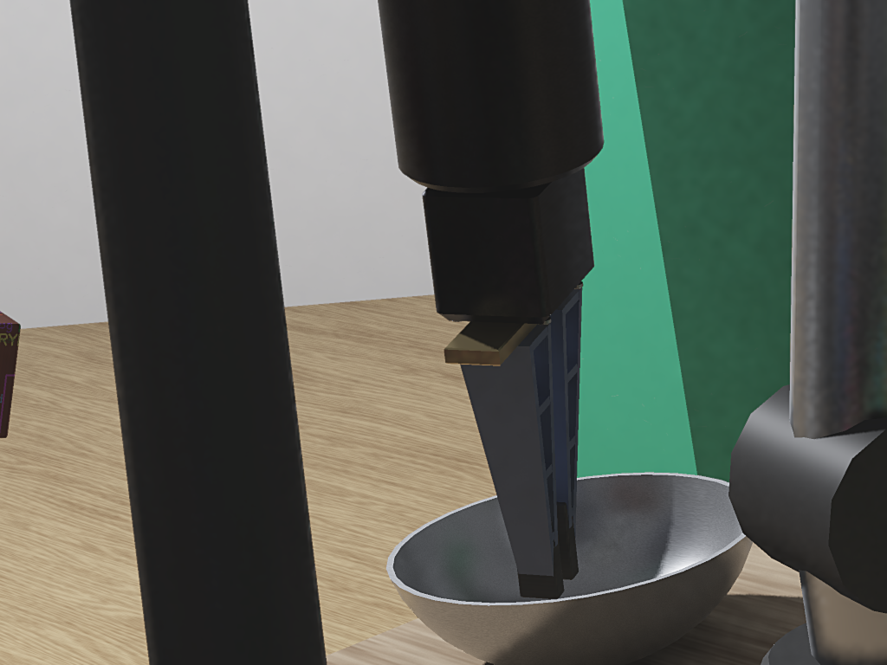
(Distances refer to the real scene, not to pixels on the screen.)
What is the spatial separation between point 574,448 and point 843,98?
0.195 m

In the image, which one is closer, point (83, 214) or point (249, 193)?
point (249, 193)

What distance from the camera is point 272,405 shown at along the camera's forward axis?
2.737 feet

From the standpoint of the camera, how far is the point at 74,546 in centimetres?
397.9

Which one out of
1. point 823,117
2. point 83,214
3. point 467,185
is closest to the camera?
point 467,185

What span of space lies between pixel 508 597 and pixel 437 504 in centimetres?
230.7

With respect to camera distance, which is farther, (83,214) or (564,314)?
(83,214)

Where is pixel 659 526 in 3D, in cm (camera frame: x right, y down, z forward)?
(10.2, 9.2, 160.1)

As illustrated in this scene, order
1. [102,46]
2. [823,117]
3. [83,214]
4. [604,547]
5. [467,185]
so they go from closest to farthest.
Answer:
[102,46]
[467,185]
[823,117]
[604,547]
[83,214]

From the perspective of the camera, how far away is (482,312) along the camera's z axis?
3.838 feet

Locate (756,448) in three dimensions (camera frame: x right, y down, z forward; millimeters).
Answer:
(128, 48, 1383)

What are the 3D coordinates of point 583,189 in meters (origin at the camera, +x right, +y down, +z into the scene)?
(0.049, -0.050, 1.189)

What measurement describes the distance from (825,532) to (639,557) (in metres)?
0.284

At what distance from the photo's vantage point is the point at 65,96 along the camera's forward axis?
494.9cm

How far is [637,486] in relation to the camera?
1.610 metres

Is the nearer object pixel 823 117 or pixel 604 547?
pixel 823 117

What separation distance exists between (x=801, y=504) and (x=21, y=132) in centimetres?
374.5

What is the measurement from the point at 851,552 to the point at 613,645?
0.183 metres

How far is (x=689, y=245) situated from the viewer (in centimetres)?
309.2

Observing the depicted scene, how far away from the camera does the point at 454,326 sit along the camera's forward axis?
4668 millimetres

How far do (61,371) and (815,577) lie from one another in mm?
3496

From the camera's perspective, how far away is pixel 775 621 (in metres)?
1.539

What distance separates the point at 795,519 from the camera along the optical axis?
4.419 feet
